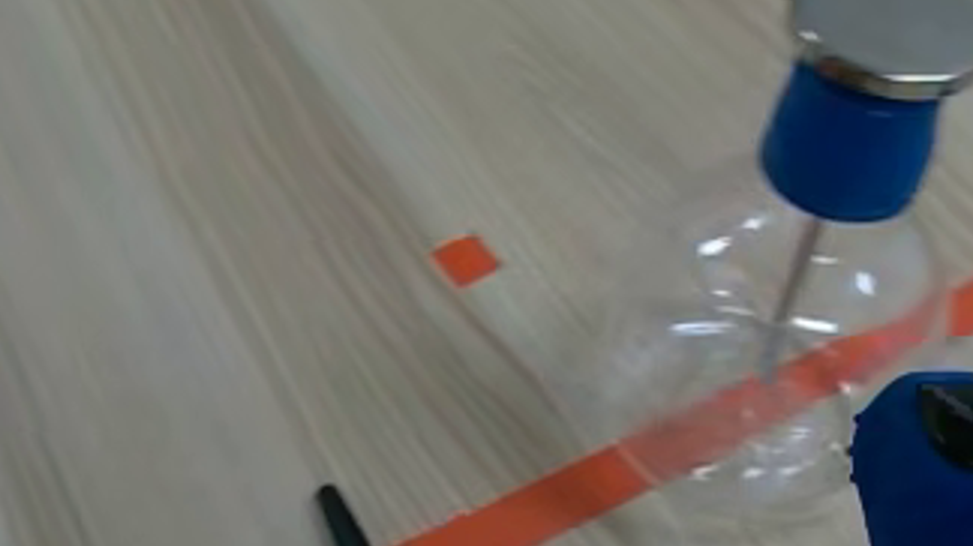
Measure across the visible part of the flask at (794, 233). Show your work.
Physical span ≈ 7.6 cm
Endpoints: (704, 177), (941, 325)
Span in the image = sqrt((941 - 704)^2 + (325 - 177)^2) = 279 px
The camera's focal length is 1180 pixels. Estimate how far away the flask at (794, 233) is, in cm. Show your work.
Distance from the camera = focal length * physical span / span in the image = 1180 * 7.6 / 279 = 32.1 cm
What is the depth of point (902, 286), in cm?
30.4
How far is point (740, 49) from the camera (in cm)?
50.1
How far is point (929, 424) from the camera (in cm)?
9.8
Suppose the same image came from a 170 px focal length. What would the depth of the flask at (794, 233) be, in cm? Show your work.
Distance from the camera = focal length * physical span / span in the image = 170 * 7.6 / 279 = 4.6 cm
